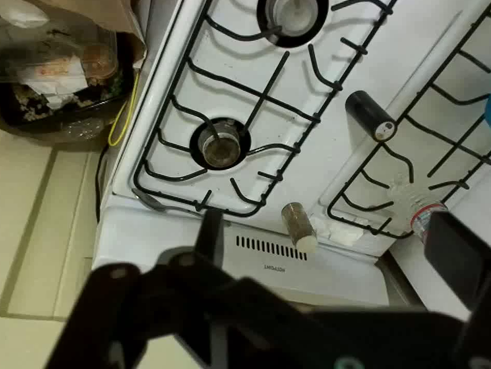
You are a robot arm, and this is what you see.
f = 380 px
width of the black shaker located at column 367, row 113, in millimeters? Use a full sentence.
The width of the black shaker located at column 367, row 113 is 40 millimeters.
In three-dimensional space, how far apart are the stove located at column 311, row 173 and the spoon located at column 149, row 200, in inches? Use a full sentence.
distance from the stove located at column 311, row 173 to the spoon located at column 149, row 200 is roughly 10.9 inches
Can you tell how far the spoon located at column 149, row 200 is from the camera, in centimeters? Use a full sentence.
The camera is separated from the spoon located at column 149, row 200 by 61.0 centimeters.
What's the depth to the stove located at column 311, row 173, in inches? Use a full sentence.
The stove located at column 311, row 173 is at a depth of 25.9 inches.
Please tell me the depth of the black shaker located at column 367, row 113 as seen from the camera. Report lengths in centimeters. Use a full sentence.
The black shaker located at column 367, row 113 has a depth from the camera of 55.2 centimeters.
